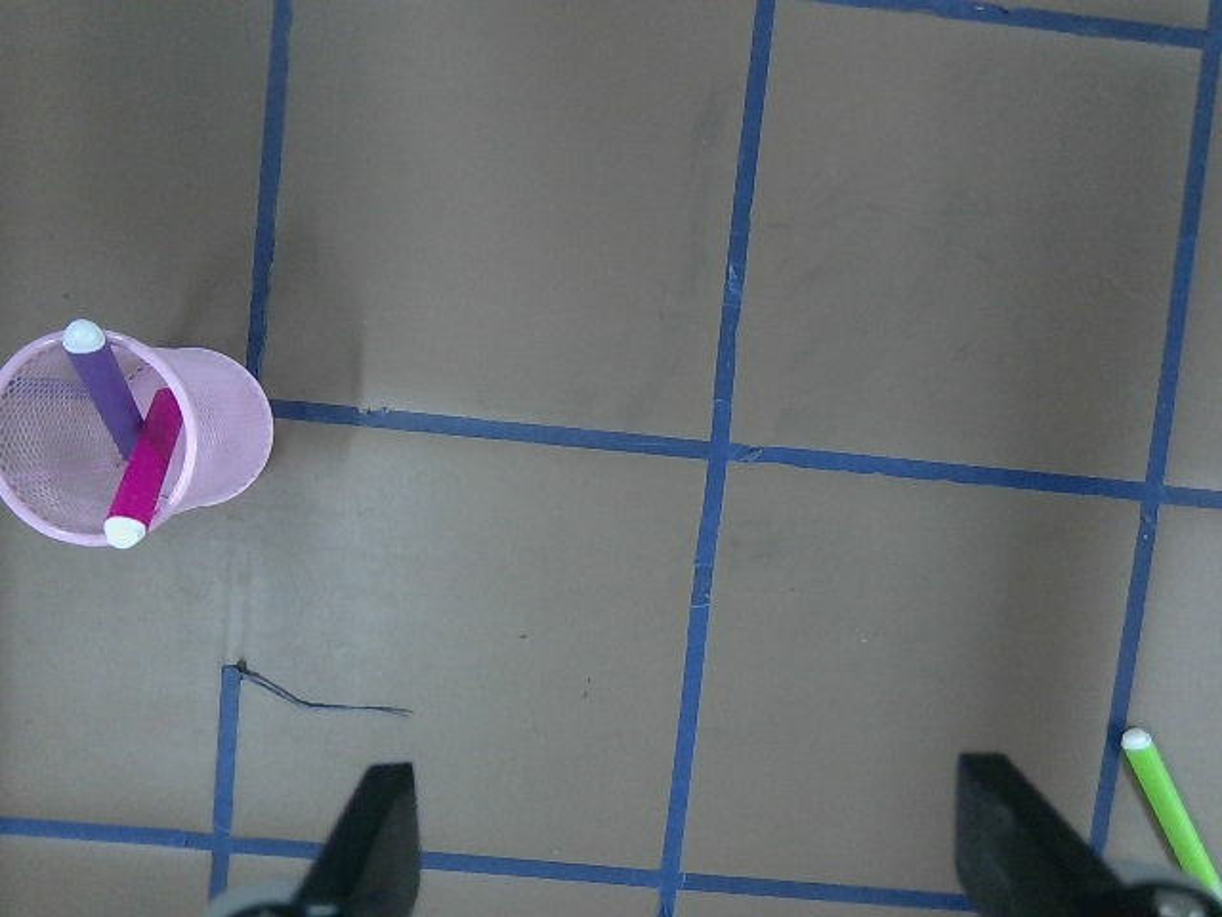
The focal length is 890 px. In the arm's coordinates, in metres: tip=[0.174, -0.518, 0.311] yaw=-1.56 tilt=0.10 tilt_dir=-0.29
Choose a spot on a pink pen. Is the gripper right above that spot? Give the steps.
Pink pen: at (134, 507)
Going straight down, the gripper lands at: (623, 555)
Gap right in the image ≈ -0.202 m
Gap up in the image ≈ 0.040 m
Image right, in the arm's axes = (cos(yaw), sin(yaw)) = (cos(-1.56), sin(-1.56)) = (0.011, -1.000)
Image up, in the arm's axes = (-sin(yaw), cos(yaw)) = (1.000, 0.011)
Move = gap right · image right + gap up · image up = -0.202 · (0.011, -1.000) + 0.040 · (1.000, 0.011) = (0.038, 0.202) m
New position = tip + move = (0.174, -0.518) + (0.038, 0.202) = (0.212, -0.316) m
Length of the move = √(0.038² + 0.202²) = 0.206 m
Lined up (within 0.02 m)? 0.206 ≥ 0.02, so no
